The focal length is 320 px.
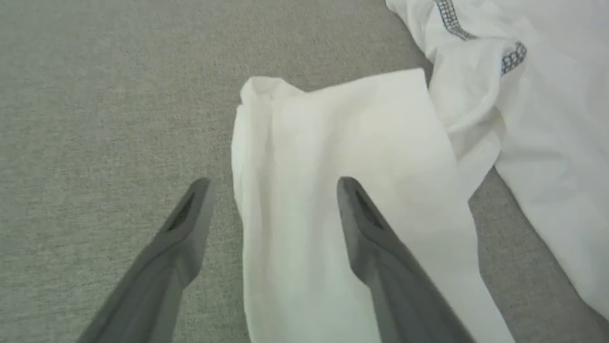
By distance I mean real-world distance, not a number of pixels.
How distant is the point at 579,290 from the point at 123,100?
254 mm

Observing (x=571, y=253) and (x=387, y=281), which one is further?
(x=571, y=253)

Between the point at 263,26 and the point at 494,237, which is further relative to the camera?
the point at 263,26

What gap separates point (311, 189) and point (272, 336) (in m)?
0.058

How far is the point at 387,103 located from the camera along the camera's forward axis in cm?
14.8

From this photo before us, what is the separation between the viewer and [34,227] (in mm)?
139

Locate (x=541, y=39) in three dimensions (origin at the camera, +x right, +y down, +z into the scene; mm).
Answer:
(165, -92, 213)

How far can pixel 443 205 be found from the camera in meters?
0.144

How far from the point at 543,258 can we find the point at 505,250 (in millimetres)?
19

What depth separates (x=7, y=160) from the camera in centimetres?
15.2

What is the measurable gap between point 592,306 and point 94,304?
22.1 cm

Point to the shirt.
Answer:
[577, 123]

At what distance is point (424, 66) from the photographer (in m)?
0.208

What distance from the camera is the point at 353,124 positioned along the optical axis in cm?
14.7

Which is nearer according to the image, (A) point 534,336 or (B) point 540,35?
(A) point 534,336

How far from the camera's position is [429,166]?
0.475ft

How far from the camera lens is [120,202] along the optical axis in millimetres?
148

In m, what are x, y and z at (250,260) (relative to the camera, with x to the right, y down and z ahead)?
(-0.022, 0.035, 0.130)
